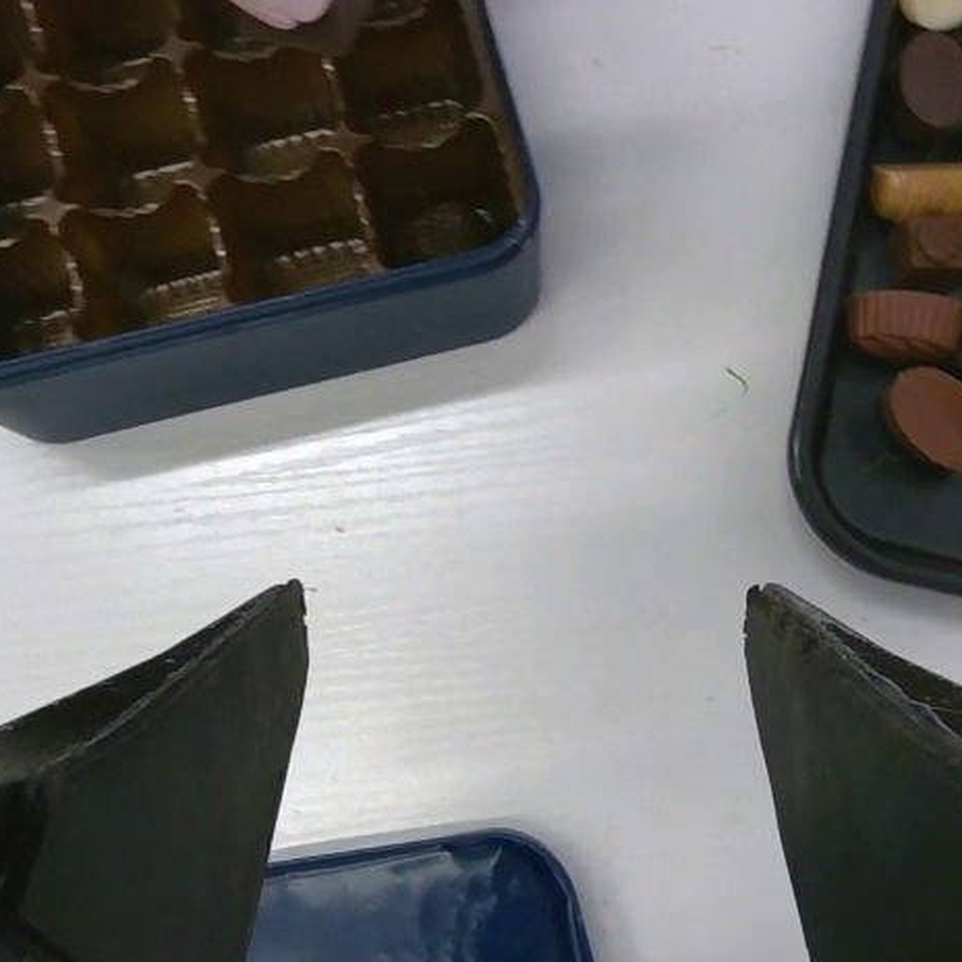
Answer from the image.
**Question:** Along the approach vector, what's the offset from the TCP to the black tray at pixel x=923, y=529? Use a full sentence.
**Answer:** The along-axis distance from the fingertips to the black tray at pixel x=923, y=529 works out to 9 centimeters.

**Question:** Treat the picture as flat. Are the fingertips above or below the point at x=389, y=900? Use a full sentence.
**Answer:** In the picture, the fingertips are above the point at x=389, y=900.

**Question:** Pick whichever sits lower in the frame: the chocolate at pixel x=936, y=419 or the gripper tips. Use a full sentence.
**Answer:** The gripper tips are lower in the frame.

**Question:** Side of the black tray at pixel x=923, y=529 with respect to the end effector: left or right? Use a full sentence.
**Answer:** With the gripper as reference, the black tray at pixel x=923, y=529 sits to the right.

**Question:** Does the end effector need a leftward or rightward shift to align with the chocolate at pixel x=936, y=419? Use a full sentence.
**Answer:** Aligning the TCP with the chocolate at pixel x=936, y=419 requires a shift to the right.

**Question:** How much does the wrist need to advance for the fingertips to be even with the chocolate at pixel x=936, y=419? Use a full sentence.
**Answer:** Depth-wise, along the approach, the chocolate at pixel x=936, y=419 lies in front of the fingers by 11 centimeters.

